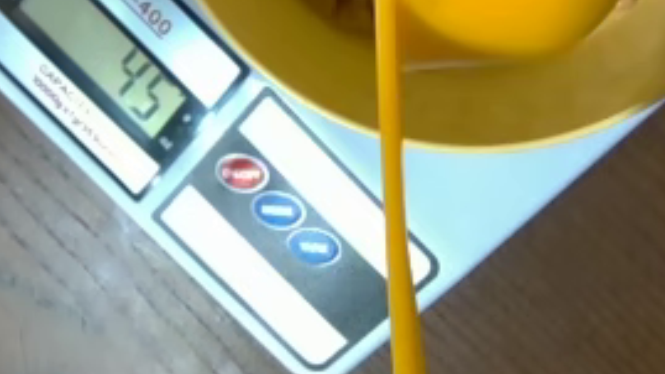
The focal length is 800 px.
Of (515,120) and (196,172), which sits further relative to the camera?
(196,172)

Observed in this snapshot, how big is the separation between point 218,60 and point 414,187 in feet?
0.201

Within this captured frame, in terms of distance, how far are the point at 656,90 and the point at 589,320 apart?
11.3cm

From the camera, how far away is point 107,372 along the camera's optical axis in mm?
274

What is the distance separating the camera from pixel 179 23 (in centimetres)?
21.8

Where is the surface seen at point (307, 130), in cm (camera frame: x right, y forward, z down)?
(-0.6, 21.6, -1.5)

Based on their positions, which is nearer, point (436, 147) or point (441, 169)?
point (436, 147)

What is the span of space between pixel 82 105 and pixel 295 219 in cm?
6.8

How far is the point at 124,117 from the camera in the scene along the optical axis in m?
0.232

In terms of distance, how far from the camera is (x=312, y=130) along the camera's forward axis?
0.216 m

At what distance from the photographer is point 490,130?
15.0 cm

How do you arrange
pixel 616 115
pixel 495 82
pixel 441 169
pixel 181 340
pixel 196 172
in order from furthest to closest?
pixel 181 340, pixel 196 172, pixel 441 169, pixel 495 82, pixel 616 115

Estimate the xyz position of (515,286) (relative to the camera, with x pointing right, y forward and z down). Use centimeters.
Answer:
(5.5, 23.5, 3.0)

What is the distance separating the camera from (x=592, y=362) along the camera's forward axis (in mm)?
235

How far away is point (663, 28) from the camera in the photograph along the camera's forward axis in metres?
0.153

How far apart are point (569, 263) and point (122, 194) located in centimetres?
13.2

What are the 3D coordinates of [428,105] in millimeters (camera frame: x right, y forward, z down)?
(20, 162, -16)

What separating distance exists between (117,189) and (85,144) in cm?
1.5

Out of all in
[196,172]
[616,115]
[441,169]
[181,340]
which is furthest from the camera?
[181,340]

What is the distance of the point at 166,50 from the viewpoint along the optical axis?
0.221 metres

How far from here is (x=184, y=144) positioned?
22.9 cm

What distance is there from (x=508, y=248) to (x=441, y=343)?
37 millimetres

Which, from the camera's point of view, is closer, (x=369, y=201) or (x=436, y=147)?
(x=436, y=147)
